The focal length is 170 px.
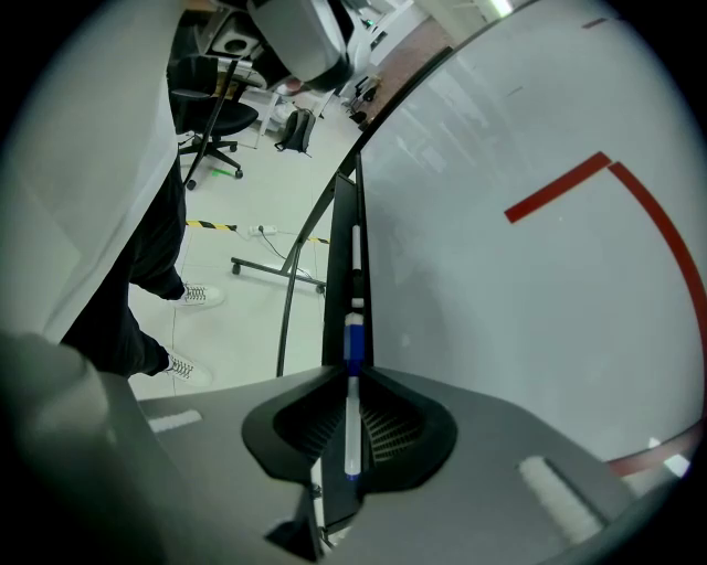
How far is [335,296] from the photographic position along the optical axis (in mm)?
158

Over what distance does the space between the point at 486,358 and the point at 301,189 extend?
1476 mm

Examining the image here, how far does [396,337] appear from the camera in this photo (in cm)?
12.8

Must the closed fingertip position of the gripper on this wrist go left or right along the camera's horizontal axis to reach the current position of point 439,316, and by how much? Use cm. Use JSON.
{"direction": "right", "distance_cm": 6.3}

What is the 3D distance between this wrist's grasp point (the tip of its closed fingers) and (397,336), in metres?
0.047

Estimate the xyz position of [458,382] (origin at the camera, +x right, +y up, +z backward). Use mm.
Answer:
(60, -58, -78)

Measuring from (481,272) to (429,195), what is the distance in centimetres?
8.8

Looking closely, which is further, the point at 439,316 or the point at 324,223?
the point at 324,223

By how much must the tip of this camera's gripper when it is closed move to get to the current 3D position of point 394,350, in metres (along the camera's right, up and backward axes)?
(0.039, -0.002, -0.019)

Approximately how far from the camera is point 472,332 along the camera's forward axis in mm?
81

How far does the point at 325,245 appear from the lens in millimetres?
1185

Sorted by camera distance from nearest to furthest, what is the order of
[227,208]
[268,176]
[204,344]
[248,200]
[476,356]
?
[476,356]
[204,344]
[227,208]
[248,200]
[268,176]

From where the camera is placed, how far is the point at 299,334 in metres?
0.890

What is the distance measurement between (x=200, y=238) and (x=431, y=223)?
43.61 inches

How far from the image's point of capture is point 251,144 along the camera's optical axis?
3.583 feet

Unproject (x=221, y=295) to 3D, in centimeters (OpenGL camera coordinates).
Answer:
(-65.0, -7.0, -69.0)

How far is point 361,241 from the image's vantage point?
20.3 cm

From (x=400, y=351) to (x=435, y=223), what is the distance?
106mm

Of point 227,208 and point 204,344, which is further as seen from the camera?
point 227,208

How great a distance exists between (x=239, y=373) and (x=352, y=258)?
2.767 ft

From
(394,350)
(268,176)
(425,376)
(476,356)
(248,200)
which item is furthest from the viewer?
(268,176)

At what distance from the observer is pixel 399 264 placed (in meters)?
0.147

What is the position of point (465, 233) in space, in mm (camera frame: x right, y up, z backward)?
(76, 33, -99)

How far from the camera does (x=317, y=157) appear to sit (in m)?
1.486

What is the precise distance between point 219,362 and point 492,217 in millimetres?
980

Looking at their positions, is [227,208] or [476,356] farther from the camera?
[227,208]

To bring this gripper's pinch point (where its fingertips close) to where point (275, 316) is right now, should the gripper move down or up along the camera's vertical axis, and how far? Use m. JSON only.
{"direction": "down", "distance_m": 0.134}
